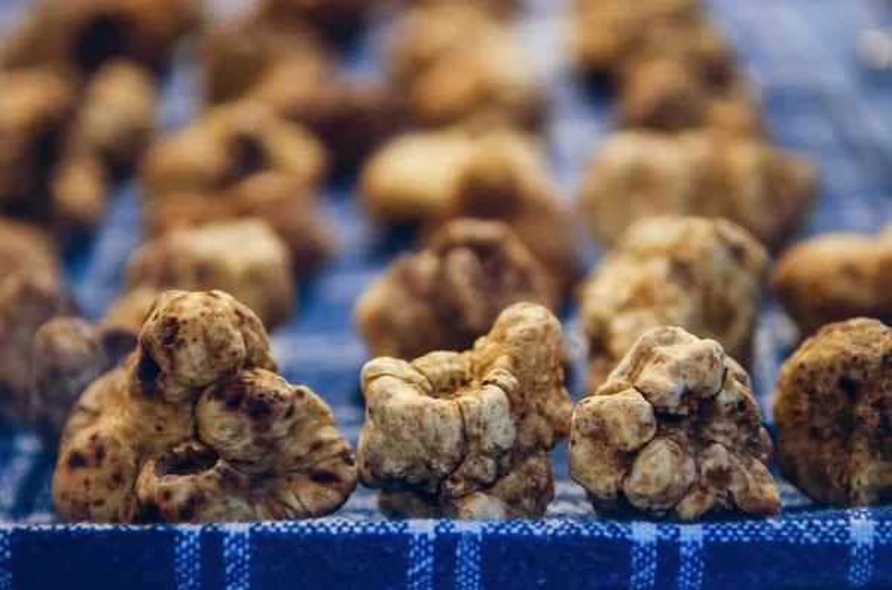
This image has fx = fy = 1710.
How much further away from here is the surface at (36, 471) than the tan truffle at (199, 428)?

about 5 cm

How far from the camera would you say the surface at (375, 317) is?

about 41 cm

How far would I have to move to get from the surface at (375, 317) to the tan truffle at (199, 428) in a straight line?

about 9 cm

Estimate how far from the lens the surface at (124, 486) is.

about 35 cm

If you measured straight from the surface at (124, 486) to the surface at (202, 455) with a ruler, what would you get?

about 2 cm

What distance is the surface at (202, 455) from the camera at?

about 34 cm

